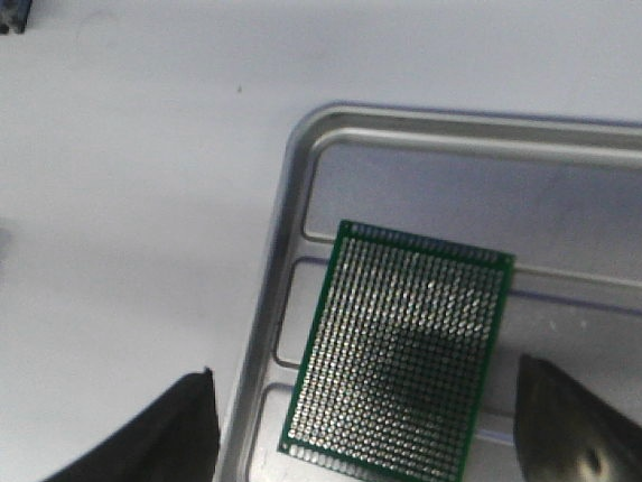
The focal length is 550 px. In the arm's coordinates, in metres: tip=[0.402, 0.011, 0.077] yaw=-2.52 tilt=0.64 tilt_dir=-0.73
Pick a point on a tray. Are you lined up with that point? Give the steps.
Tray: pixel (603, 210)
Spot straight below the gripper: (400, 406)
Error right in the image ≈ 0.067 m
Error up in the image ≈ 0.059 m
Image right, in the arm's axes = (cos(yaw), sin(yaw)) = (cos(-2.52), sin(-2.52)) = (-0.813, -0.582)
Image up, in the arm's axes = (-sin(yaw), cos(yaw)) = (0.582, -0.813)
Move = error right × image right + error up × image up = 0.067 × (-0.813, -0.582) + 0.059 × (0.582, -0.813) = (-0.020, -0.087) m
Target = tip + move = (0.402, 0.011) + (-0.020, -0.087) = (0.382, -0.076) m
Length of the move = √((-0.020)² + (-0.087)²) = 0.089 m
Lined up (within 0.02 m)? 0.089 ≥ 0.02, so no
